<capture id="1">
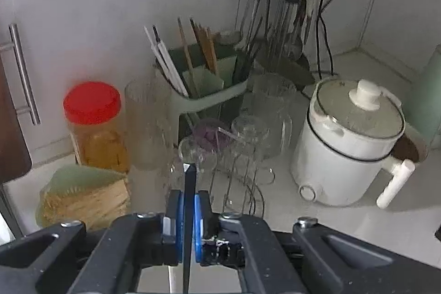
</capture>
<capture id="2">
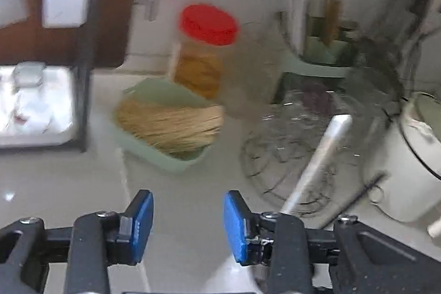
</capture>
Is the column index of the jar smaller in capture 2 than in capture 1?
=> No.
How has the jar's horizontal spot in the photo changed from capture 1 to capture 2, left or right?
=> Right.
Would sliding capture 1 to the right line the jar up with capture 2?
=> Yes.
